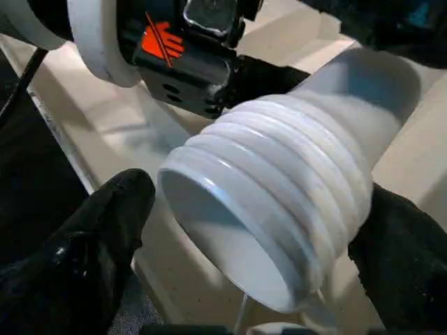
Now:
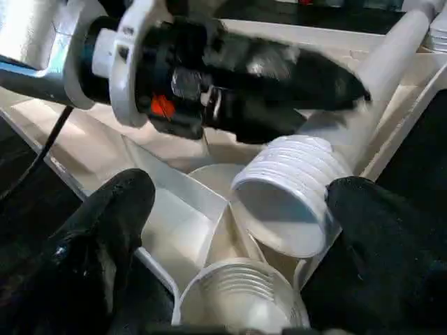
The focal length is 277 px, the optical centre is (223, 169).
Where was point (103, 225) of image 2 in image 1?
on the gripper
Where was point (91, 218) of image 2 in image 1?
on the gripper
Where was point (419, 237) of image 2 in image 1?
on the gripper
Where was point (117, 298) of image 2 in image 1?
on the gripper
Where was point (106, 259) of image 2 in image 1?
on the gripper
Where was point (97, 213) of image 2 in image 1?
on the gripper
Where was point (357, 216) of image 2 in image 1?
on the gripper
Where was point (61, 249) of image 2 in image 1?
on the gripper
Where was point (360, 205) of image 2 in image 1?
on the gripper
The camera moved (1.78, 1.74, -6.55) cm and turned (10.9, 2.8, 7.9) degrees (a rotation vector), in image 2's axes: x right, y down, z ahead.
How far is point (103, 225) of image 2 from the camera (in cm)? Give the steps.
Match in image 1: it moves with the camera, so can't triangulate
Estimated depth ≈ 6.9 cm
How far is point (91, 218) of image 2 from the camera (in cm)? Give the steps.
Match in image 1: it moves with the camera, so can't triangulate
Estimated depth ≈ 6.8 cm
